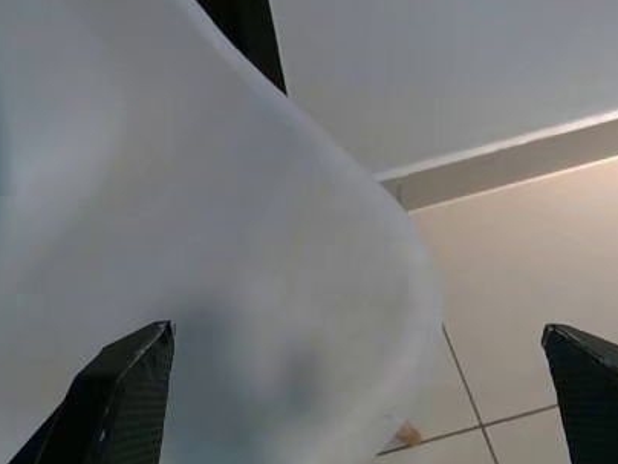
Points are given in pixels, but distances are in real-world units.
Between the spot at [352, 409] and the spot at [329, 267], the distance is 0.123 m.
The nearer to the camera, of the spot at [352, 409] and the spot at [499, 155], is the spot at [352, 409].
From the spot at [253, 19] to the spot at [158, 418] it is 0.711 m.
